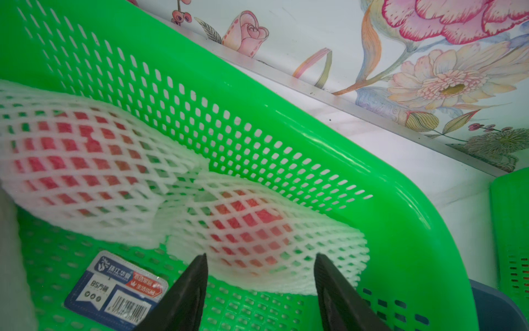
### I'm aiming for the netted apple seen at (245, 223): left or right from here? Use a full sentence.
The side of the gripper that the netted apple seen at (245, 223) is on is the left.

